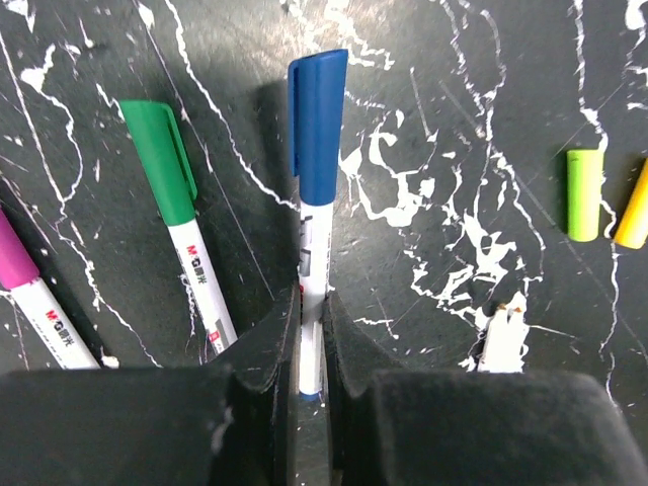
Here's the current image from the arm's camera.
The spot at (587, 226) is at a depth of 17.3 centimeters.
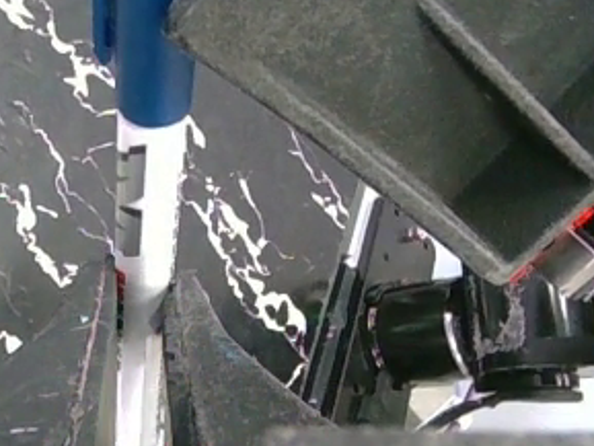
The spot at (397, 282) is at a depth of 55.6 centimeters.
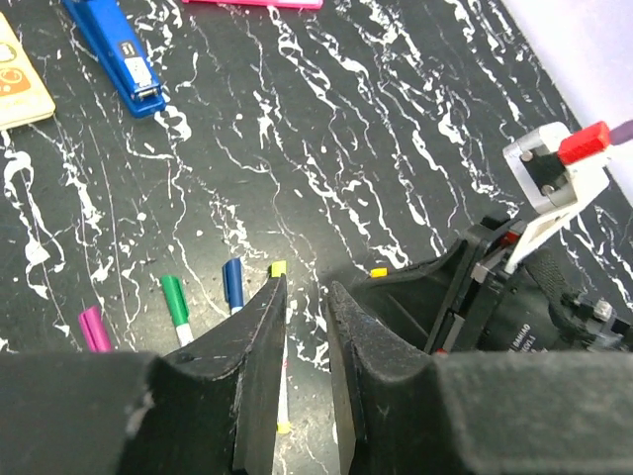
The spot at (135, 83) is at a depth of 31.8 centimeters.
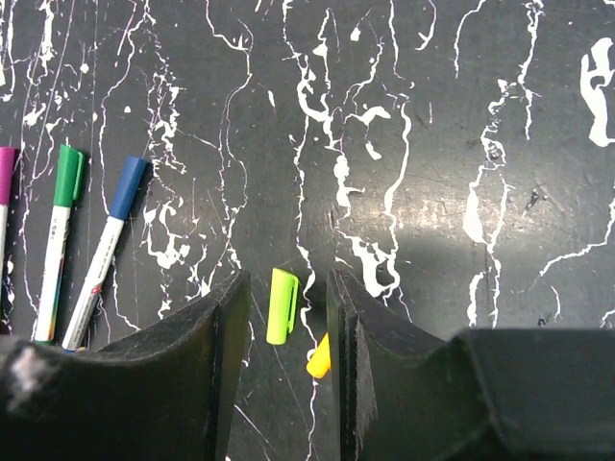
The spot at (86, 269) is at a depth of 25.6 centimeters.
